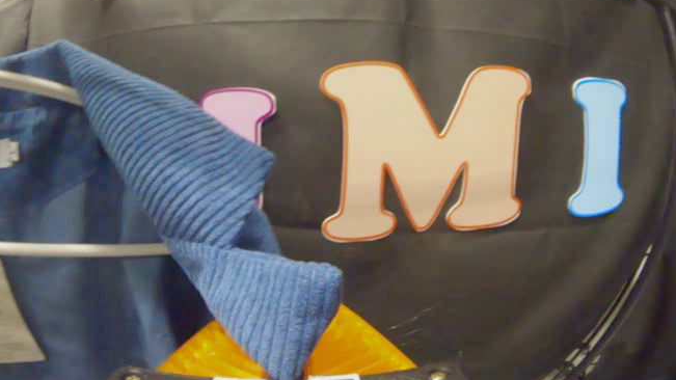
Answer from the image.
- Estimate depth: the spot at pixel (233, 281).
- about 4.1in
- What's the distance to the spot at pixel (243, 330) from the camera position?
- about 3.8in
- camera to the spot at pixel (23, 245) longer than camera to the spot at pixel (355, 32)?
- nope
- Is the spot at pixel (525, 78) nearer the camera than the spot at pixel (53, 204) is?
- nope
